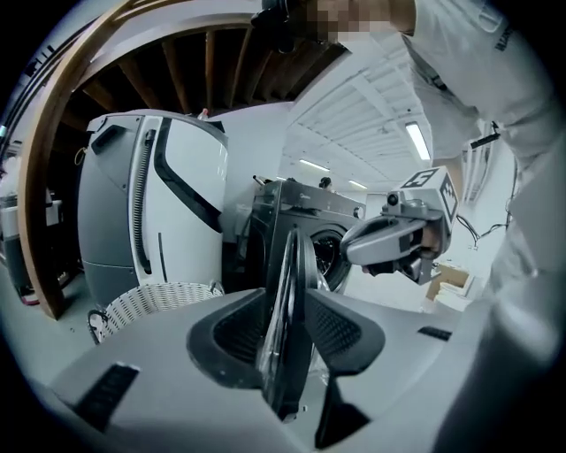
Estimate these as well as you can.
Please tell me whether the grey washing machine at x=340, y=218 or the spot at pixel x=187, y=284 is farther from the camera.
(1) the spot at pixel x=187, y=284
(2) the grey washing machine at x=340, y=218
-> (2) the grey washing machine at x=340, y=218
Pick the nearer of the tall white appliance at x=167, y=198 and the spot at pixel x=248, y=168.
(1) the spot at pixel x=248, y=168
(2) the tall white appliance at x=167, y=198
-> (2) the tall white appliance at x=167, y=198
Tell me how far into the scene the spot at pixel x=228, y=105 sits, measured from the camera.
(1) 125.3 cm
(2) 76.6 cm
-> (1) 125.3 cm
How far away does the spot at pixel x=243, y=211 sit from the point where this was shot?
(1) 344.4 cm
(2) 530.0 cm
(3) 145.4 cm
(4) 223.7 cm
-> (3) 145.4 cm
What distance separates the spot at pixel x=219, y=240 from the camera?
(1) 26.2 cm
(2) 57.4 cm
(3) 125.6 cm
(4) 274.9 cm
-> (2) 57.4 cm
